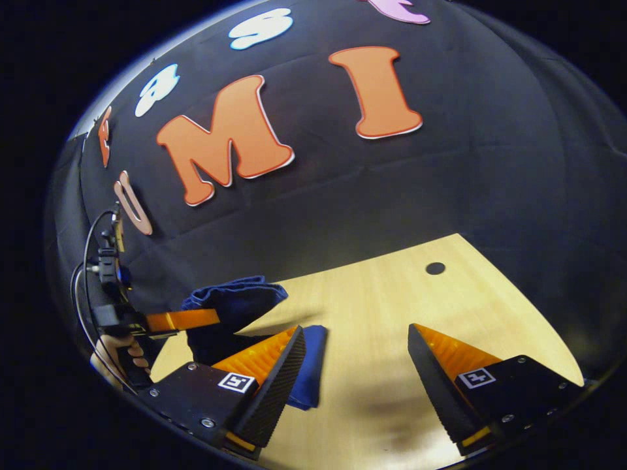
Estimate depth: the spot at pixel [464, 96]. That's 30.3 centimeters.
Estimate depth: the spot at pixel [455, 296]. That's 34.2 centimeters.
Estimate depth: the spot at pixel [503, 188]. That's 40.3 centimeters.
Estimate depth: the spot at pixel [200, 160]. That's 48.2 centimeters.
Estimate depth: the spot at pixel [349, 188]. That's 49.4 centimeters.
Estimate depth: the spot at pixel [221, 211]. That's 57.2 centimeters.
